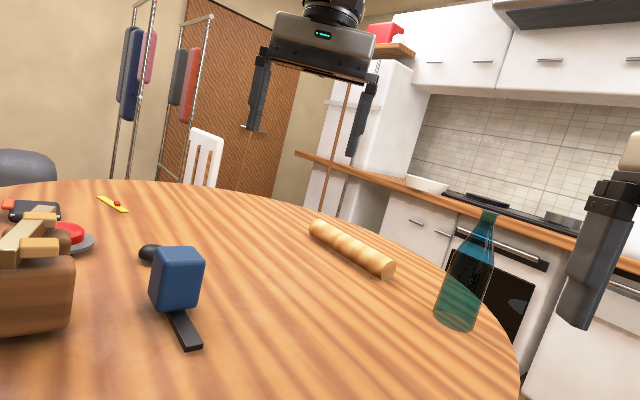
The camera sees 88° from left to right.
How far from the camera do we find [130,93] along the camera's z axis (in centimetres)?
242.7

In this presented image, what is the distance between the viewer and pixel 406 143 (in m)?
3.086

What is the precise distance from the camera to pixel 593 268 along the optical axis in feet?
0.675

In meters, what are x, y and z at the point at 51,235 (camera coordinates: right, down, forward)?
(-0.352, 0.047, 0.437)

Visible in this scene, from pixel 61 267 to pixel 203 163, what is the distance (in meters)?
1.331

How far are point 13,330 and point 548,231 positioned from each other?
79.10 inches

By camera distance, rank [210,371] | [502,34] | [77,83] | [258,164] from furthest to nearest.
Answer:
[258,164] > [77,83] > [502,34] > [210,371]

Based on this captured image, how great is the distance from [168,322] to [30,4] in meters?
3.373

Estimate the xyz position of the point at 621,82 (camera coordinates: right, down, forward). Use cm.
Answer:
(165.5, -64.5, 182.8)

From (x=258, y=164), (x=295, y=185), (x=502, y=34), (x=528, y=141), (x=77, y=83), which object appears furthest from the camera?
(x=295, y=185)

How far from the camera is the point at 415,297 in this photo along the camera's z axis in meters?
0.781

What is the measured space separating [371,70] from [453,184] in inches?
50.73

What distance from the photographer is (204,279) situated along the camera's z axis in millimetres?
611

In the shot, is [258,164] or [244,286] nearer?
[244,286]

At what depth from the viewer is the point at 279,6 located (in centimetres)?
377.9

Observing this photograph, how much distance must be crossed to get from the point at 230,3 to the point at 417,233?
2993 mm

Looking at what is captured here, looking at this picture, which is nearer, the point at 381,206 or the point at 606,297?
the point at 606,297

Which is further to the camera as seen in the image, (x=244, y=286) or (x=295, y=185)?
(x=295, y=185)

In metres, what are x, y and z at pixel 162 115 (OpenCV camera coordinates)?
(-1.594, -0.855, 3.371)

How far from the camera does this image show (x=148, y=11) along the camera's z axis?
9.993 ft

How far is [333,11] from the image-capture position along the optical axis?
344 mm

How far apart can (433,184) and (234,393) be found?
2034mm

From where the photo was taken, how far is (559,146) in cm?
251.6
